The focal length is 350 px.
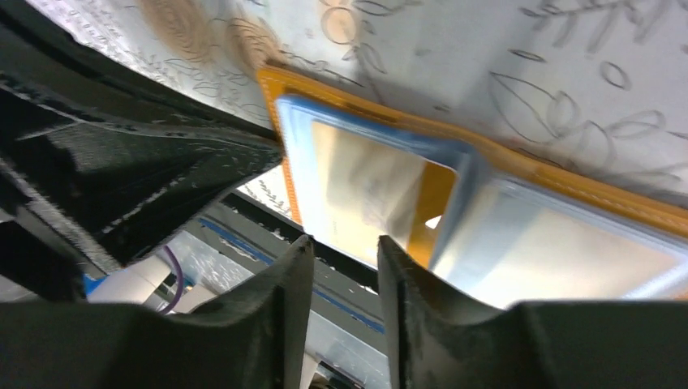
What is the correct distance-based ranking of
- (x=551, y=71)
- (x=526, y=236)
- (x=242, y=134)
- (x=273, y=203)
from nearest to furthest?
(x=551, y=71) → (x=526, y=236) → (x=242, y=134) → (x=273, y=203)

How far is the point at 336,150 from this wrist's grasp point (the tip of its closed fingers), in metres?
0.04

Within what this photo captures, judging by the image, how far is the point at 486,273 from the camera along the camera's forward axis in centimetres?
13.5

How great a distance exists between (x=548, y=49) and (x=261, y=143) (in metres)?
0.10

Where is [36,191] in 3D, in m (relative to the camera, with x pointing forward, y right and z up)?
(0.091, -0.082, 0.002)

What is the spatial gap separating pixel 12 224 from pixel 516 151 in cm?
16.2

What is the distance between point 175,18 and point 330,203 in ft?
0.32

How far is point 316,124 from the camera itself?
125 mm

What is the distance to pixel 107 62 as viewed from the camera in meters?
0.11

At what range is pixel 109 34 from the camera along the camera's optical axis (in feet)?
0.57

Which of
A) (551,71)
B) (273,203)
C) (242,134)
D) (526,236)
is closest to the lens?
(551,71)

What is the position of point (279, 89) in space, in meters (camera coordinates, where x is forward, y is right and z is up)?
(0.131, -0.025, 0.041)

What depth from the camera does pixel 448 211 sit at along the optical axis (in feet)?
0.40

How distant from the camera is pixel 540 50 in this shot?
0.267 feet

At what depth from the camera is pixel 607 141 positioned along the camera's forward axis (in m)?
0.09

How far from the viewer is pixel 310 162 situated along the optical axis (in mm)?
143

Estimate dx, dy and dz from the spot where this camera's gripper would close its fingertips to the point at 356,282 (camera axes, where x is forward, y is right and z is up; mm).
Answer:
(95, 7, -40)

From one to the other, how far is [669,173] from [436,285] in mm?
64

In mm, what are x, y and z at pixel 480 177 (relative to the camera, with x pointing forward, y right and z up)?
(105, 40, 6)

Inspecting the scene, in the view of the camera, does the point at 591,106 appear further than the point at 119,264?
No

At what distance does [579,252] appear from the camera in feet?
0.35

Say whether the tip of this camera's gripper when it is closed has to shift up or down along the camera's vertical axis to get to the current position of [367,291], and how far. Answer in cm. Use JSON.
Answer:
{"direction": "down", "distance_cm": 4.7}

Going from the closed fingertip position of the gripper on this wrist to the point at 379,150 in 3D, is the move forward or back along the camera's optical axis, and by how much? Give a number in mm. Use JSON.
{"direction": "back", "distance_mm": 32}

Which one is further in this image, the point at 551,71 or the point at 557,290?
the point at 557,290

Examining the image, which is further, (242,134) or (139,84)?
(242,134)
